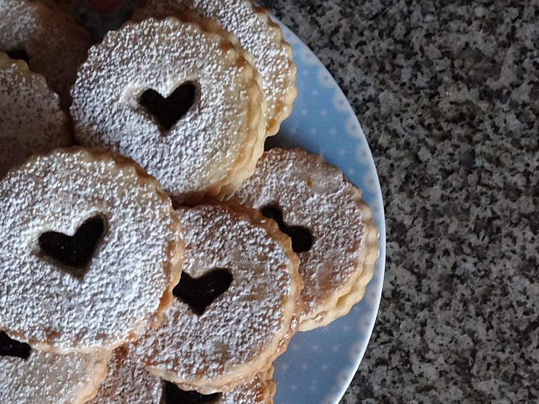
**How wide should I open the fingers to get around the cookie located at 173,104? No need to be exact. Don't use digits.**
six centimetres

**the depth at the cookie located at 173,104? No need to be exact. Don't use digits.**
thirty centimetres

**I'd like to know the distance between the heart-shaped cutout located at 73,244 and the cookie located at 173,104. No need to be exact. Don't use digits.**
five centimetres

**Work out how long the heart-shaped cutout located at 73,244 is. No need to be exact. Don't use digits.**
two centimetres

